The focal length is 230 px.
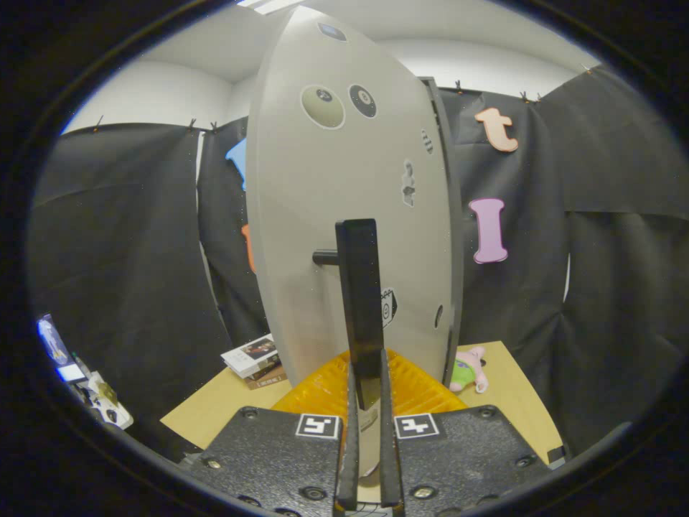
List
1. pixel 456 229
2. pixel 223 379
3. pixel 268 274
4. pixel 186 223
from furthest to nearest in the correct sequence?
pixel 186 223, pixel 223 379, pixel 456 229, pixel 268 274

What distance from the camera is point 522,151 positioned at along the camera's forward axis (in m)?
0.69

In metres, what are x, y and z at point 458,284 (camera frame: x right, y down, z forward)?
(0.224, 0.059, 0.413)

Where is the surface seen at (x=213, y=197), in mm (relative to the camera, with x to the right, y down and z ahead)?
(-708, -373, 1052)

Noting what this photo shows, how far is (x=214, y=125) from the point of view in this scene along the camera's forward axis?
1055 millimetres

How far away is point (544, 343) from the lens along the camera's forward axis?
77.2 cm

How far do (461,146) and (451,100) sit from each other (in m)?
0.31

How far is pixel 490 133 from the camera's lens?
729 mm

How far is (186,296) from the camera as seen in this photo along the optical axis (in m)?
0.96

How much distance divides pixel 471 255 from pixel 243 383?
111.0cm

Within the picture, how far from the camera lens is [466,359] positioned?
1.864 ft

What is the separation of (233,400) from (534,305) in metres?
1.35

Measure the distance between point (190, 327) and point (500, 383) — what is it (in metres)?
1.39

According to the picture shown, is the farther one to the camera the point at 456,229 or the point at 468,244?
the point at 468,244

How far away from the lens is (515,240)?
0.80 m

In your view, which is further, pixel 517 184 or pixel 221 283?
pixel 221 283

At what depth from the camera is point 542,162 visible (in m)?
0.66

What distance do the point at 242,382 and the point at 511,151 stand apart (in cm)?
158.4

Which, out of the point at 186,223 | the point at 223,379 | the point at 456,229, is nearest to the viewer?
the point at 456,229

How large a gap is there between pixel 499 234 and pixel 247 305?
1.22 meters

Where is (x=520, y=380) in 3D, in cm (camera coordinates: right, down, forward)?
(58.0, 47.5, 49.1)

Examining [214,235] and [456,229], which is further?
[214,235]

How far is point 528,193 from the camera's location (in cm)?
72.7
